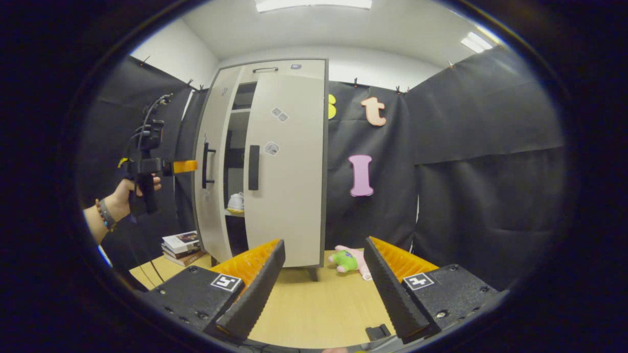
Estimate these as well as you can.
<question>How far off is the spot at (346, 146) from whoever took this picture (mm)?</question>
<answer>1138 mm.</answer>
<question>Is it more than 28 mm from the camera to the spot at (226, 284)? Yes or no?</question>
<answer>Yes.</answer>
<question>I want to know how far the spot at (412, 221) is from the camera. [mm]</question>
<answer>1092 mm.</answer>
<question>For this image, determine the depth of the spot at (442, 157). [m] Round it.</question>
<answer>0.84 m.</answer>
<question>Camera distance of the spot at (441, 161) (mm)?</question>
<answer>854 mm.</answer>
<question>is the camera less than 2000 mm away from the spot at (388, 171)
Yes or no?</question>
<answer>Yes.</answer>
